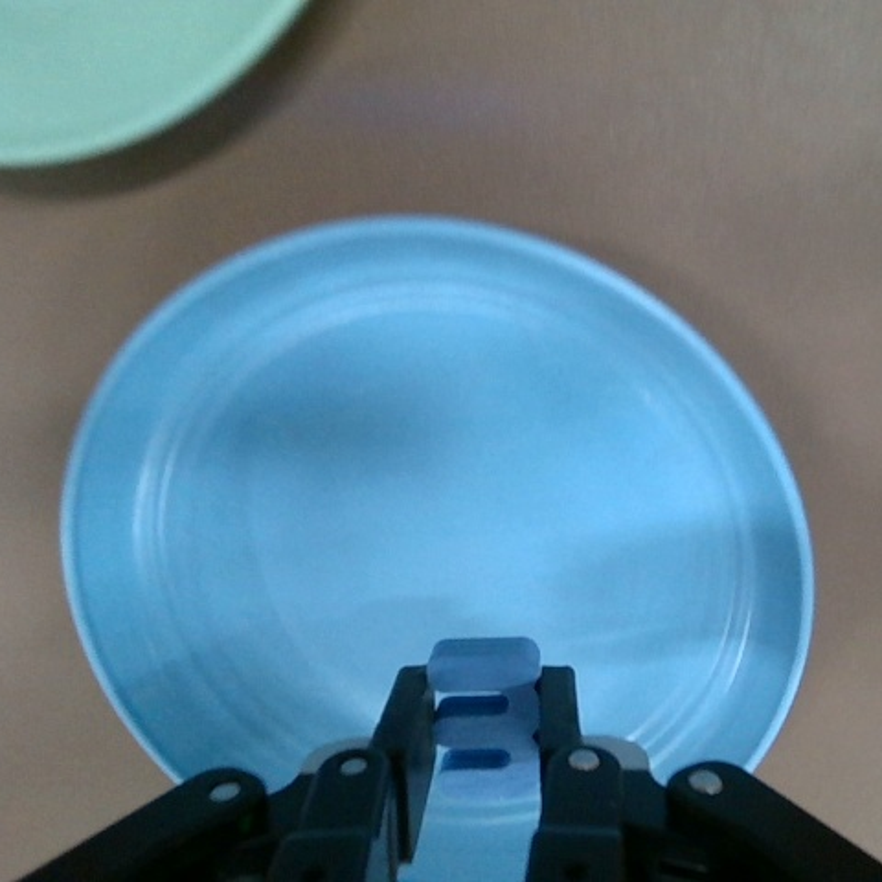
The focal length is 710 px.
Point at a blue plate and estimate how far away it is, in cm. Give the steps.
Location: (392, 436)
Edge pixels: (62, 508), (797, 490)
Size in the image = sqrt((797 - 62)**2 + (508 - 490)**2) = 735 px
Real size ~ 18.6 cm
Distance = focal length * real size / size in the image = 710 * 18.6 / 735 = 18.0 cm
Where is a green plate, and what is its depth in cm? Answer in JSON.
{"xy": [48, 81], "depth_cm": 16.8}
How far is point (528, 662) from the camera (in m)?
0.146
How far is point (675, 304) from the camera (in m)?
0.183
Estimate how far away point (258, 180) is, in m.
0.182
